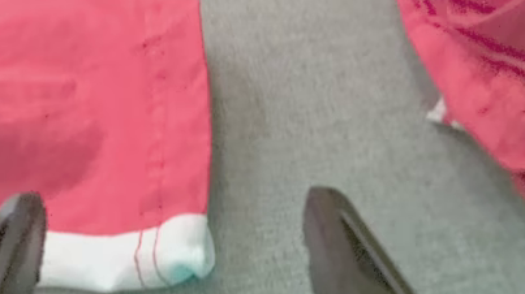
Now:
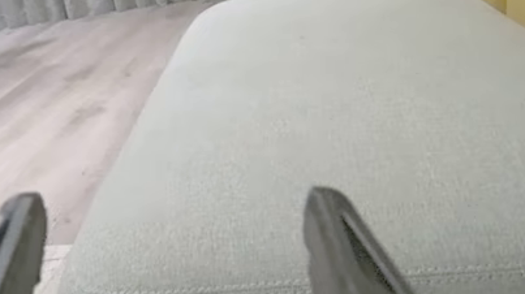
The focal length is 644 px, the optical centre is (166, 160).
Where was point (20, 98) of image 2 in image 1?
out of view
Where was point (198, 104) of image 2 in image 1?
out of view
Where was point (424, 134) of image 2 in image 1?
out of view
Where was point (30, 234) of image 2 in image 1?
on the gripper
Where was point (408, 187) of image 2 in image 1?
out of view
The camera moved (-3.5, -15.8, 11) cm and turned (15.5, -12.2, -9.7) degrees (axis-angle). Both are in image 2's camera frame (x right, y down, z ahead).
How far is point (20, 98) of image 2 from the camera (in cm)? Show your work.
Same point in image 1: out of view, so can't triangulate
Estimated depth ≈ 232.3 cm
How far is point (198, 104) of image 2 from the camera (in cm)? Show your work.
Same point in image 1: out of view, so can't triangulate
Estimated depth ≈ 77.6 cm
